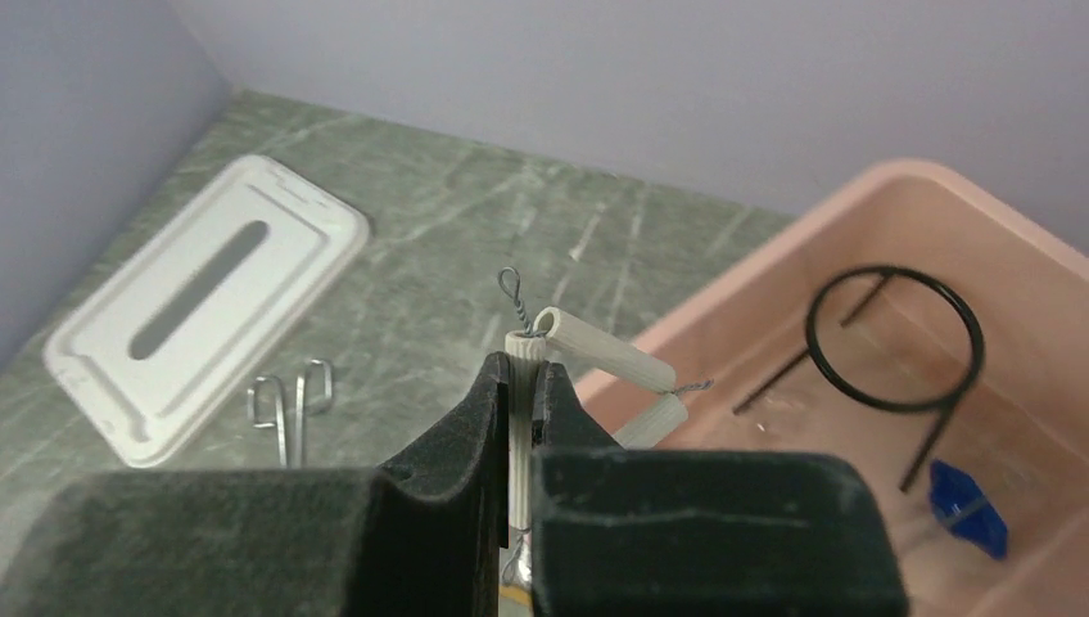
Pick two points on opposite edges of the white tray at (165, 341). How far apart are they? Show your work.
Real size ≈ 29.0 cm
Edge pixels: (89, 418), (317, 189)
Size in pixels = √((317 − 89)² + (418 − 189)²) = 323 px
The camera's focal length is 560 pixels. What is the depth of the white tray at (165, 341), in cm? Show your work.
Distance = focal length × real size ÷ size in pixels = 560 × 29.0 ÷ 323 = 50.3 cm
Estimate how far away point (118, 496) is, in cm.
3.4
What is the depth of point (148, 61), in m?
0.617
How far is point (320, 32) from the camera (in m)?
0.539
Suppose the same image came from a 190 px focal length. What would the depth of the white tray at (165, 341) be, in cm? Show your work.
Distance = focal length × real size ÷ size in pixels = 190 × 29.0 ÷ 323 = 17.1 cm
